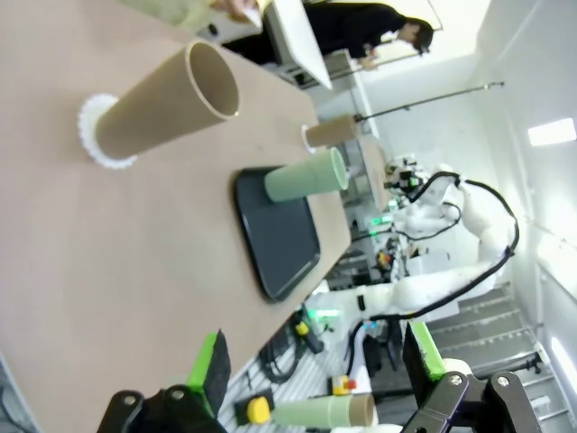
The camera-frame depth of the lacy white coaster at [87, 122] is 1.0 feet.
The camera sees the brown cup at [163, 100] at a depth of 0.9 feet.
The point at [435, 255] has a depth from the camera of 9.1 feet.
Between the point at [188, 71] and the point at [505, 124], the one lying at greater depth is the point at [505, 124].
